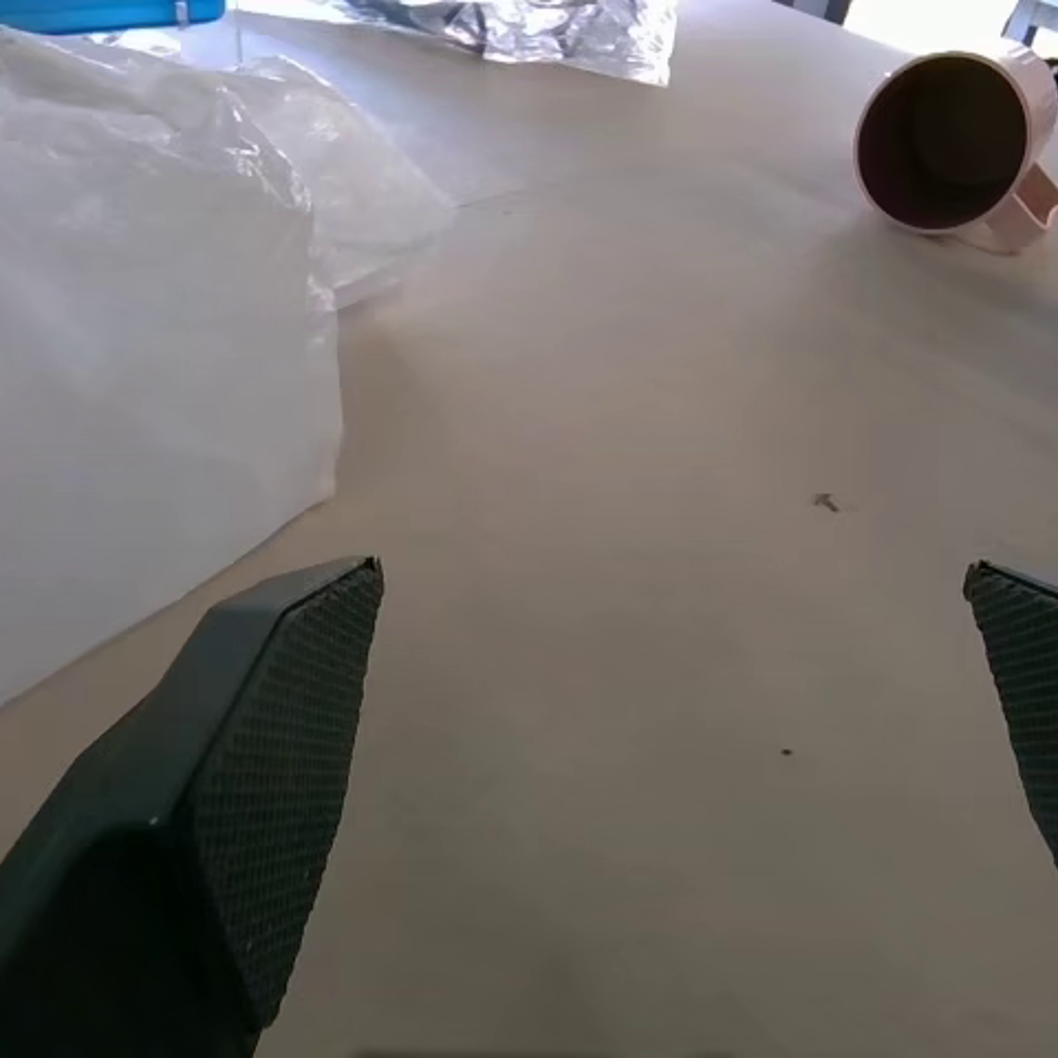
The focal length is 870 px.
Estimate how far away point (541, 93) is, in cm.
46.4
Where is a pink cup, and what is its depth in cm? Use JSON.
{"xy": [926, 175], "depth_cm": 42.3}
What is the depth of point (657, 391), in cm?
26.1
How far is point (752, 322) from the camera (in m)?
0.30
